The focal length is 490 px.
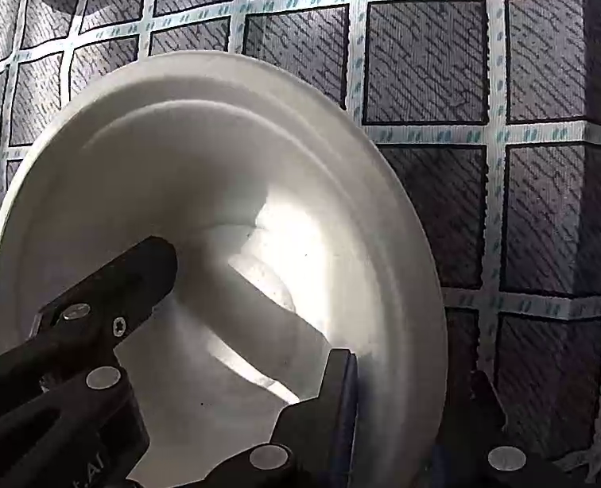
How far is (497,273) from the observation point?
4.67 inches

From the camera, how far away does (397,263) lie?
0.300 ft

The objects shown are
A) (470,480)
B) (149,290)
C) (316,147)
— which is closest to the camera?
(470,480)

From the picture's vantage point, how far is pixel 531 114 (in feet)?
0.368

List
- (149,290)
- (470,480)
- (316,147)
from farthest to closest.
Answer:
(149,290), (316,147), (470,480)

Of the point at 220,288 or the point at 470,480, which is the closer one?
the point at 470,480

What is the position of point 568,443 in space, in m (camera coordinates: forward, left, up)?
(0.114, -0.072, -0.057)

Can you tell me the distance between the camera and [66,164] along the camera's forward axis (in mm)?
130

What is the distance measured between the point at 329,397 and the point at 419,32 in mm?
97

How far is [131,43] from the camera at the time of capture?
0.162 meters

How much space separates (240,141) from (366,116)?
0.036 metres

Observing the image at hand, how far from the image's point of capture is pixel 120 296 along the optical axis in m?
0.125

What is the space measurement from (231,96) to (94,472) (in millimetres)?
82

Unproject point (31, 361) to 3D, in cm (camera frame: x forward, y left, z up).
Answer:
(9.6, 6.1, -2.6)

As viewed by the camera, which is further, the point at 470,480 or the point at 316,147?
the point at 316,147

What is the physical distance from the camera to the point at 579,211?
0.353ft

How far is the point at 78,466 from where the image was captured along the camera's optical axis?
0.070 meters

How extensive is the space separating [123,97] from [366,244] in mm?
73

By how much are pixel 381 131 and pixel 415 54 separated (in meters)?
0.023

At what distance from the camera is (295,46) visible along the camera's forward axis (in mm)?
137

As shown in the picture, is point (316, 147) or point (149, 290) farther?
point (149, 290)

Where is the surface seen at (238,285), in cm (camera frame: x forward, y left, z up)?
(14.3, 1.8, -1.2)
